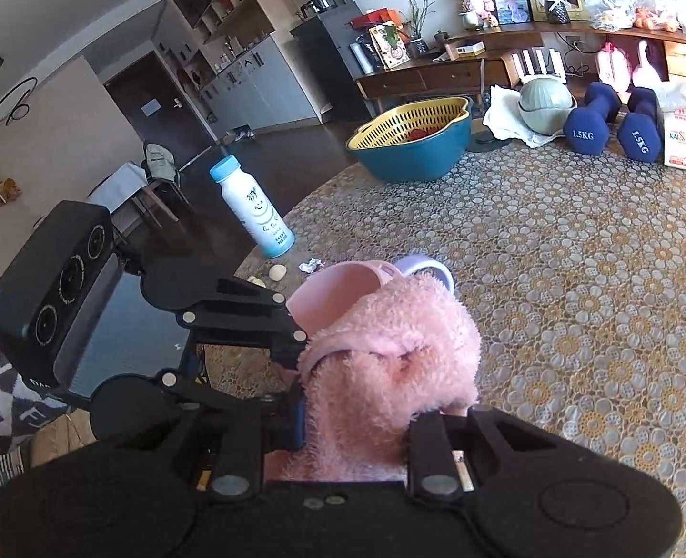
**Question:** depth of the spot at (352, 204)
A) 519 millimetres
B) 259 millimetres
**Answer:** A)

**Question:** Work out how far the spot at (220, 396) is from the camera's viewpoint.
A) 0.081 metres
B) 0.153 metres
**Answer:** B)

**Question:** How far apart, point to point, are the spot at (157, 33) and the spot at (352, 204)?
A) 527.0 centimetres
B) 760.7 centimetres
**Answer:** A)

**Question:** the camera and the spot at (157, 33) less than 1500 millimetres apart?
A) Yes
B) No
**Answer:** B)

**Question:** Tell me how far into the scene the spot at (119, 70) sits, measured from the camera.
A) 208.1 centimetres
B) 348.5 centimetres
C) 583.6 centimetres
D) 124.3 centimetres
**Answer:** B)

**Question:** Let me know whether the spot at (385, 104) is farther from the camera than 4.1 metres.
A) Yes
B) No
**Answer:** B)

